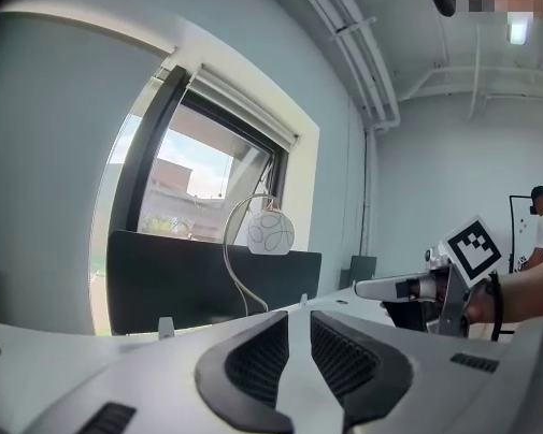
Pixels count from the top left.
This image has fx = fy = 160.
(1) whats closer to the camera the surface at column 361, row 270 or the lamp at column 270, row 231
Solution: lamp at column 270, row 231
